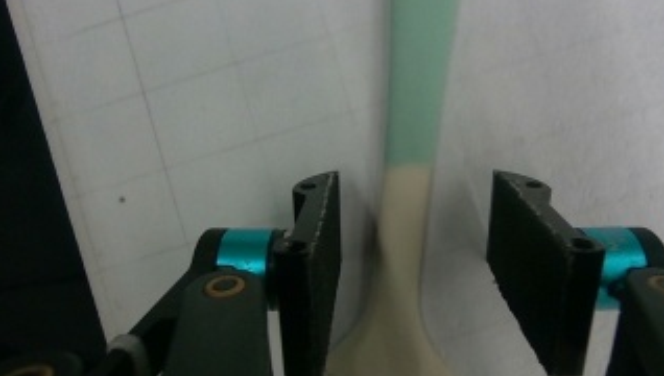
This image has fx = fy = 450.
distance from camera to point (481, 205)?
It's 11.0 cm away.

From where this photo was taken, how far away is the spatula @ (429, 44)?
It's about 11.3 cm away.

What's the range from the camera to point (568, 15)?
Approximately 10.8 cm.

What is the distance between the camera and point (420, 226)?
11.3 cm, roughly.

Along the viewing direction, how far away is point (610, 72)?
Approximately 10.6 cm.

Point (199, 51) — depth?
11.8 cm, roughly.

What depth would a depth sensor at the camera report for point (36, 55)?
Point (36, 55) sits about 12.4 cm away.

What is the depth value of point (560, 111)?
Maybe 10.8 cm.

